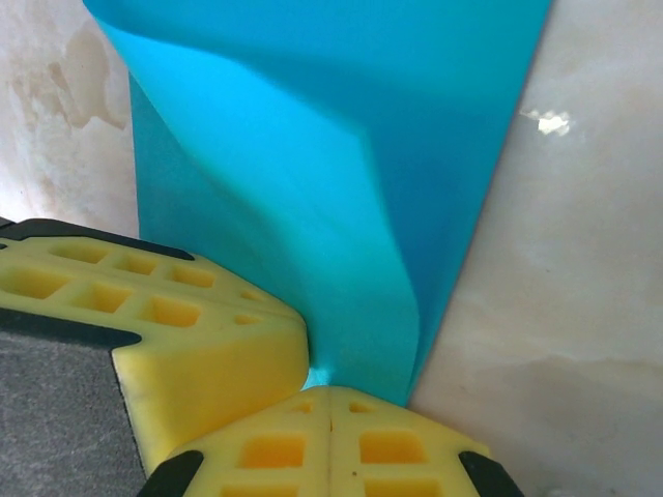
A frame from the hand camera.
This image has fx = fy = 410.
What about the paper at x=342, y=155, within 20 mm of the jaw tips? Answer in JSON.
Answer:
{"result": false}
